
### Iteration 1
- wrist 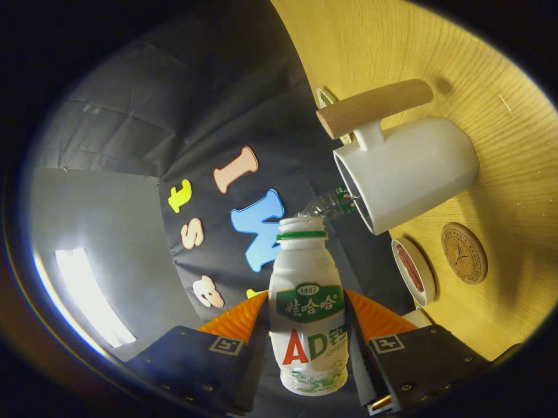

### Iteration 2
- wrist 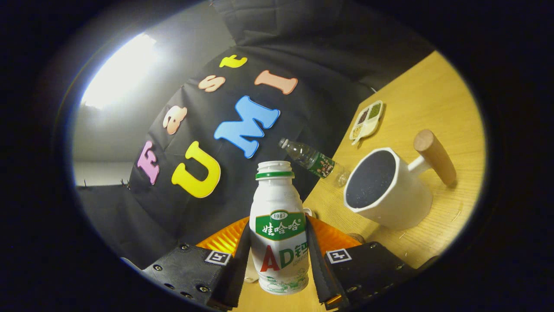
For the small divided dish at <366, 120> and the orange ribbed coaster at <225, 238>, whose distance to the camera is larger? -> The small divided dish
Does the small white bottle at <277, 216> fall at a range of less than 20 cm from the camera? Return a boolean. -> True
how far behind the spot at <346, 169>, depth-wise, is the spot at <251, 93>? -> 42.2 cm
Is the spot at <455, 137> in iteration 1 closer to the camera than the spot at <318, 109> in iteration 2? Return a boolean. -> True
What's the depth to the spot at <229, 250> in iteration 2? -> 7.4 cm
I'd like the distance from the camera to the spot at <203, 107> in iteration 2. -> 78.8 cm
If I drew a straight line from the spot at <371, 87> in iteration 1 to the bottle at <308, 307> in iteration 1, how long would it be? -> 31.1 cm
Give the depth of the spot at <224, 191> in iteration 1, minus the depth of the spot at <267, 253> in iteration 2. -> 90.6 cm
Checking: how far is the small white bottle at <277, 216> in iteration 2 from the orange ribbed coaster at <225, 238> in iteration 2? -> 4.7 cm
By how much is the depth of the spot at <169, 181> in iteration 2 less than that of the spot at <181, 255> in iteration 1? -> 39.5 cm
